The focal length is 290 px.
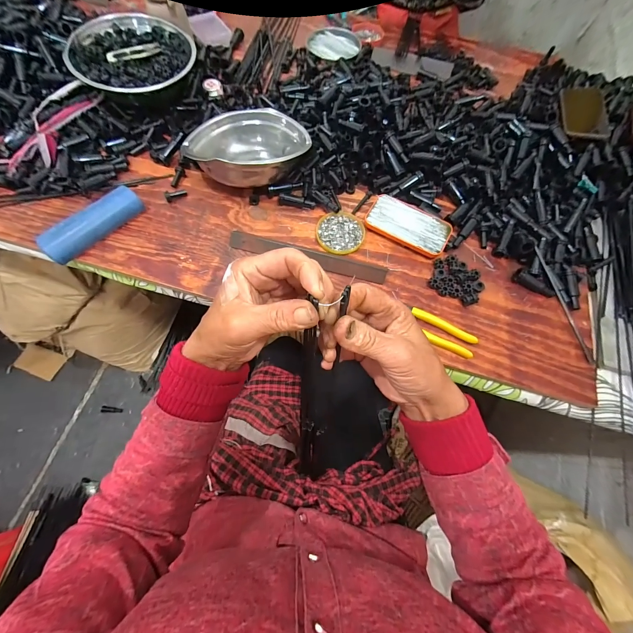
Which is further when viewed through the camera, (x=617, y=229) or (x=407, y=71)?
(x=407, y=71)

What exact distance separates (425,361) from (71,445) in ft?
4.37

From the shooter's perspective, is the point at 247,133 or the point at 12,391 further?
the point at 12,391

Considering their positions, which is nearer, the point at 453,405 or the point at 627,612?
the point at 453,405

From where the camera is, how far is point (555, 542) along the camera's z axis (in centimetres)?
45.4

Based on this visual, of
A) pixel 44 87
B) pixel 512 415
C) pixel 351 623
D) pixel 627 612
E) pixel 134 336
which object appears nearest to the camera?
pixel 351 623

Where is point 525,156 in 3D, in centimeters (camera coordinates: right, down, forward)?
(40.6, -31.1, 56.8)

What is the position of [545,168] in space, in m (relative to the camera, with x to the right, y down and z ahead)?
(0.453, -0.294, 0.580)

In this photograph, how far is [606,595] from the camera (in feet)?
1.35

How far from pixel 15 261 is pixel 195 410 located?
77.9 cm

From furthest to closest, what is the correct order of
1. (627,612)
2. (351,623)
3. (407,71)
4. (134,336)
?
(134,336), (407,71), (627,612), (351,623)

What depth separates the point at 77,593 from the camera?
0.649 ft

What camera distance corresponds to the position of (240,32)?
717 mm

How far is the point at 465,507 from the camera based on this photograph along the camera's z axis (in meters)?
0.28

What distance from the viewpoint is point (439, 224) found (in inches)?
20.42

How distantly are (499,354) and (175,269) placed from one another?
20.87 inches

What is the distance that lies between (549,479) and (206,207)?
3.361ft

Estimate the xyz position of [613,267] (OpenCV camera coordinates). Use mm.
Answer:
(532, -88, 529)

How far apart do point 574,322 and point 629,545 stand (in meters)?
0.44

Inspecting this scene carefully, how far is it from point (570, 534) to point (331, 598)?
478mm

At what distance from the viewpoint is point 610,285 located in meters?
0.52

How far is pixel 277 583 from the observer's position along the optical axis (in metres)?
0.23

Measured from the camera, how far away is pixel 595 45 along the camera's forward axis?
102.4 cm
